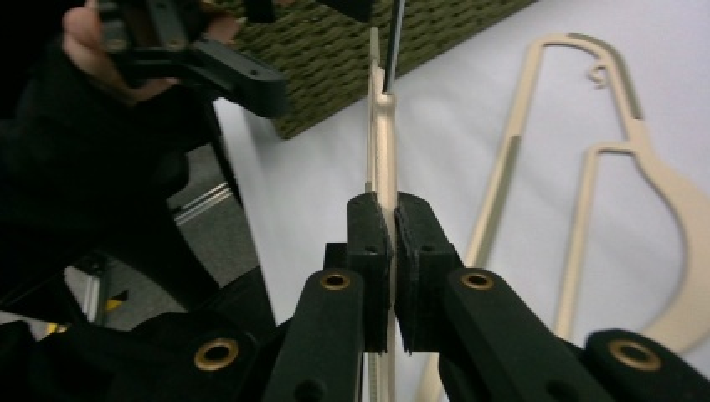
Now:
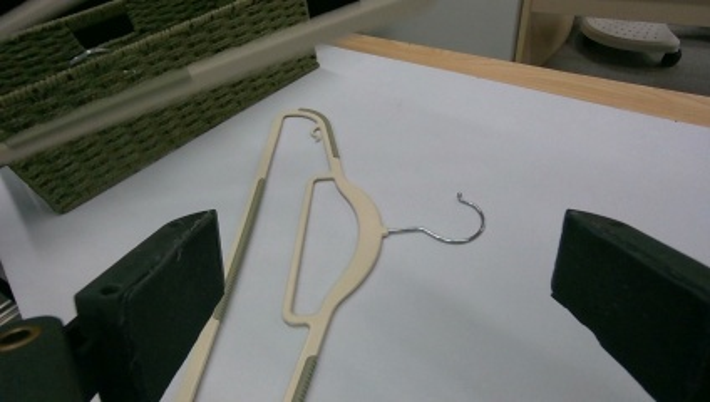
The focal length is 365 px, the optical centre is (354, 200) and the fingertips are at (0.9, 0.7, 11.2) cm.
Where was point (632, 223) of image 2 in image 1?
out of view
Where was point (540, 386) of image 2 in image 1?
out of view
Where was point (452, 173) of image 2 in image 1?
out of view
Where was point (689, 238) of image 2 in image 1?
out of view
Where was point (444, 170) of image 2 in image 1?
out of view
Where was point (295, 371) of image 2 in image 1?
out of view
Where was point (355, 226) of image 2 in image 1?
[677, 241]
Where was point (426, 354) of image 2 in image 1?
out of view
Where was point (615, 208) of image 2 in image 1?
out of view
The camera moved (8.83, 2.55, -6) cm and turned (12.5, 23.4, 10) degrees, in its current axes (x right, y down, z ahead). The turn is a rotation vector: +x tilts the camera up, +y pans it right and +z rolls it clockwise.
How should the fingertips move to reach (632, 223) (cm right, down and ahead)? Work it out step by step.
Match in image 1: out of view, so can't triangulate
Estimated depth ~ 26.2 cm
Right of the camera ~ 20.2 cm
Down from the camera ~ 1.7 cm
Offset = (right, down, depth) - fingertips = (20.2, 1.7, 26.2) - (0.9, 0.7, 11.2) = (19.3, 1.0, 15.0) cm
Is that point where the fingertips would close? no
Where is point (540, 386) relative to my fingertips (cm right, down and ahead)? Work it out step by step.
Match in image 1: out of view, so can't triangulate
Estimated depth ~ 19.7 cm
Right of the camera = (x - centre x) * depth / focal length = (540 - 354) * 19.7 / 365 = 10.0 cm
Down from the camera = (y - centre y) * depth / focal length = (386 - 200) * 19.7 / 365 = 10.0 cm
Offset = (right, down, depth) - fingertips = (10.0, 10.0, 19.7) - (0.9, 0.7, 11.2) = (9.1, 9.3, 8.5) cm
Is that point where the fingertips would close? no
